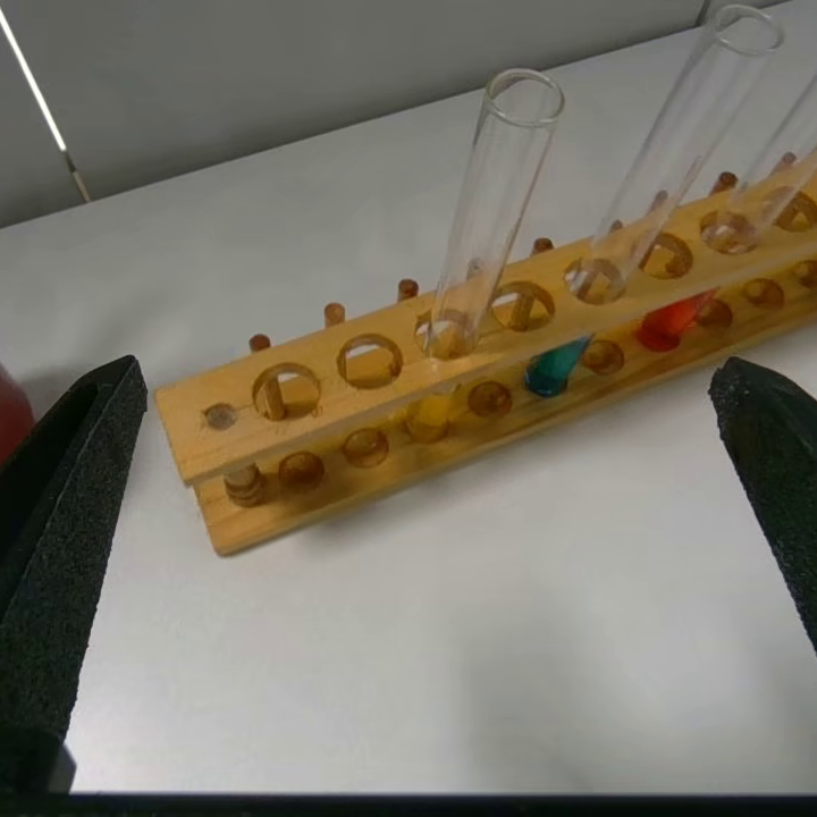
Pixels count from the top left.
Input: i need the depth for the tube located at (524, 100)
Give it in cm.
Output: The depth is 17.3 centimetres.
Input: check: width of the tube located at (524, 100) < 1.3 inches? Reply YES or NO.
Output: YES
